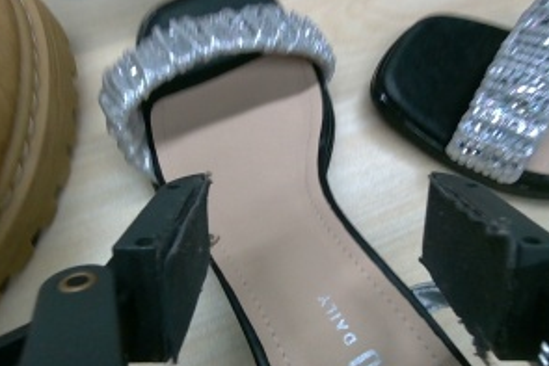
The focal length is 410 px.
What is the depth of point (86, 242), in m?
0.166
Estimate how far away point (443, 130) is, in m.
0.175
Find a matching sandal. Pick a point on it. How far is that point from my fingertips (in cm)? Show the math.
Where the fingertips would meet: pixel (318, 200), depth ~ 11.4 cm
Matching sandal: pixel (475, 82), depth ~ 18.0 cm
Forward = object depth - fingertip depth = 18.0 - 11.4 = 6.6 cm
Right of the fingertips ~ 7.6 cm
Down from the fingertips ~ -4.8 cm
Straight-line distance = sqrt(forward**2 + right**2 + down**2) = sqrt(6.6**2 + 7.6**2 + (-4.8)**2) = 11.2 cm
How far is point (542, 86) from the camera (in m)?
0.159
